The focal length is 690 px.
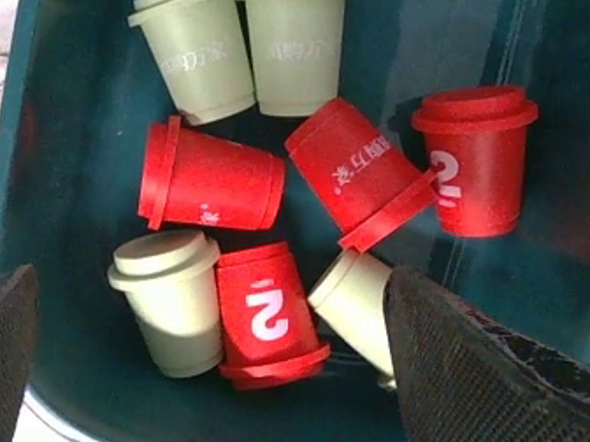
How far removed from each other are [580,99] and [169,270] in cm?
13.2

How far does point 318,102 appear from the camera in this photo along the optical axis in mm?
214

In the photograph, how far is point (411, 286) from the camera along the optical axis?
0.443ft

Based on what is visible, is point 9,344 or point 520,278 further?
point 520,278

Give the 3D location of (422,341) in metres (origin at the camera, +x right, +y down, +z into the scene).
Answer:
(0.022, 0.021, 0.126)

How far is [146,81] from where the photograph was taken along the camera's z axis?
232 mm

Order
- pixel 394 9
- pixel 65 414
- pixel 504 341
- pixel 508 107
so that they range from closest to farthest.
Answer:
pixel 504 341
pixel 65 414
pixel 508 107
pixel 394 9

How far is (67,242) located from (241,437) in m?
0.086

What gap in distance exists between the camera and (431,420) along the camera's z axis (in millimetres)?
122

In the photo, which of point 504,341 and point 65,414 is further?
point 65,414

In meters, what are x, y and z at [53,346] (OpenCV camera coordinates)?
(-0.071, 0.037, 0.196)

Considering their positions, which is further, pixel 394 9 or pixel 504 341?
pixel 394 9

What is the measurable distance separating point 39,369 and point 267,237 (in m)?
0.090

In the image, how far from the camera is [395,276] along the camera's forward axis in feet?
0.480

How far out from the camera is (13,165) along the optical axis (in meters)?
0.175

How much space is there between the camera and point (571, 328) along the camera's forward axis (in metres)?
0.192

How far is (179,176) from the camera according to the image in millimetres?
205

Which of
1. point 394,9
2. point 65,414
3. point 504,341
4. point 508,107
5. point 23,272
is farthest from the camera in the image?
point 394,9

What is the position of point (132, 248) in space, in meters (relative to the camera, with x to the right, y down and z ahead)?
(-0.052, 0.009, 0.218)

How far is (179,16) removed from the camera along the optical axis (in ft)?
0.654

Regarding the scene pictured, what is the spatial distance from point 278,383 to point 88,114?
0.350 ft

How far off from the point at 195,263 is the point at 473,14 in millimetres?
124
